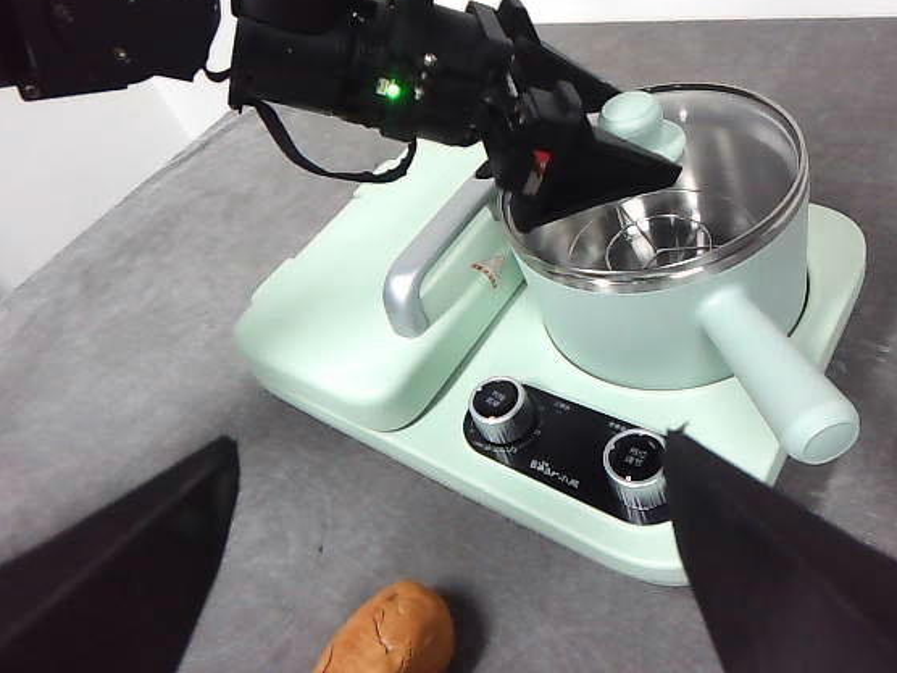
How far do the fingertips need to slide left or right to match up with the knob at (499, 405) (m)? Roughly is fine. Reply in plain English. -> The lateral move that lines the hand up with the knob at (499, 405) is 0.03m to the right.
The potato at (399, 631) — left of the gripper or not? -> yes
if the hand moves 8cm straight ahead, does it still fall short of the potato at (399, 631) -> yes
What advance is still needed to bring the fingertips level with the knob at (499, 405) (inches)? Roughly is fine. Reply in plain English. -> The approach depth from the fingertips to the knob at (499, 405) is about 10in.
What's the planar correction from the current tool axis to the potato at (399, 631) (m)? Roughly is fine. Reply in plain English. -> Aligning the claw with the potato at (399, 631) in the tool frame takes 0.03m to the left and 0.22m down.
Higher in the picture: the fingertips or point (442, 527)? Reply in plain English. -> The fingertips are higher in the picture.
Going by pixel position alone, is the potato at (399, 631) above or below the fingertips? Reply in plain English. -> The potato at (399, 631) appears below the fingertips in the image.
